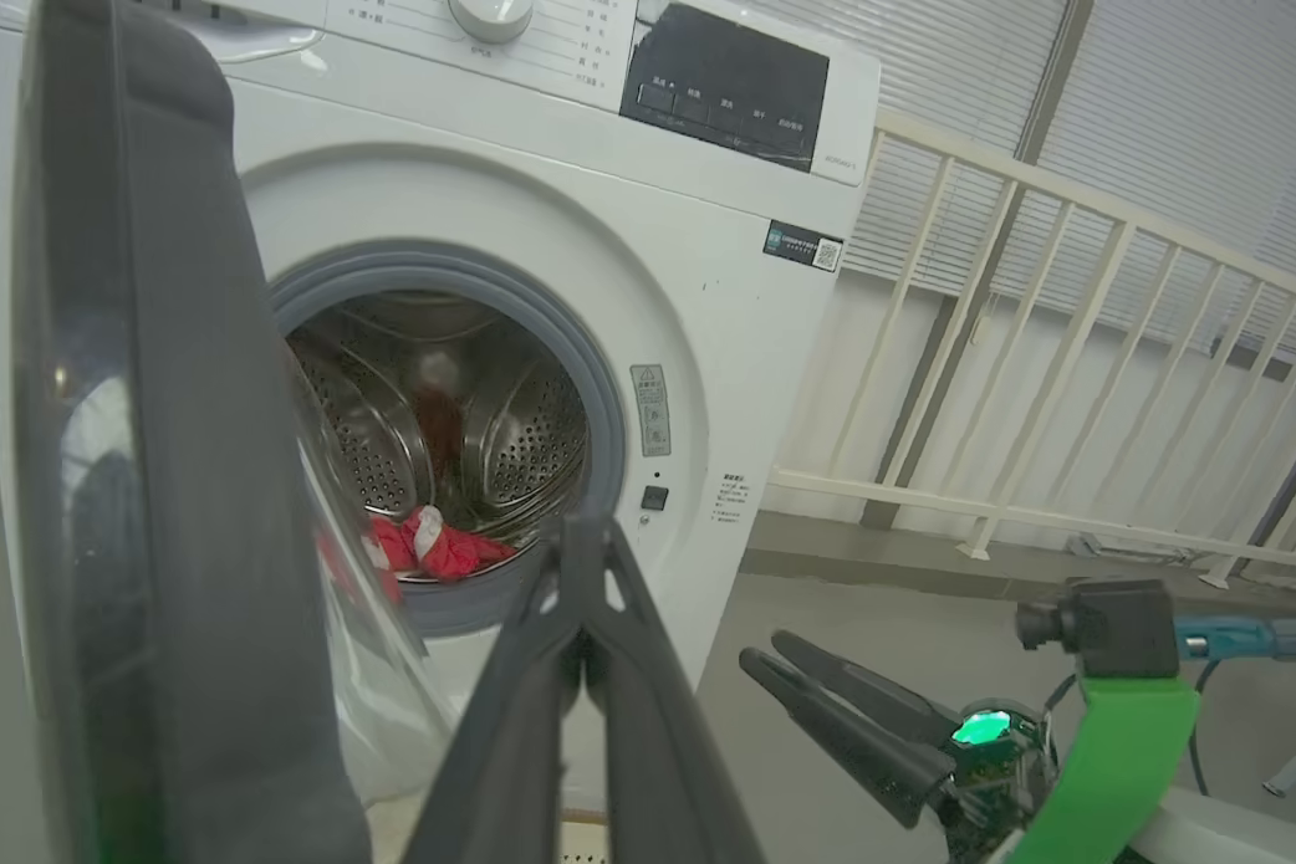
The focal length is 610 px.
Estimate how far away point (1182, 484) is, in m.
1.533
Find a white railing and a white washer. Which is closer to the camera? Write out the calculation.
White railing: pixel (1223, 495), depth ≈ 155.9 cm
White washer: pixel (598, 169), depth ≈ 41.8 cm
Compare the depths: 41.8 < 155.9
Closer to the camera: white washer
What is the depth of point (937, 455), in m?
1.490
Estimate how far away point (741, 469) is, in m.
0.515
